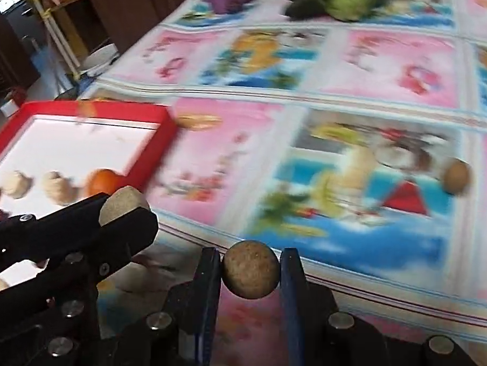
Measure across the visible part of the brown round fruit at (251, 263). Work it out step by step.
Physical size ≈ 2.2 cm
Edge pixels: (251, 240), (251, 299)
Size in the image = 299 - 240 = 59 px
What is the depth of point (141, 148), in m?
0.25
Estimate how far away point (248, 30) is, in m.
0.40
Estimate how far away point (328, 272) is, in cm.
17.2
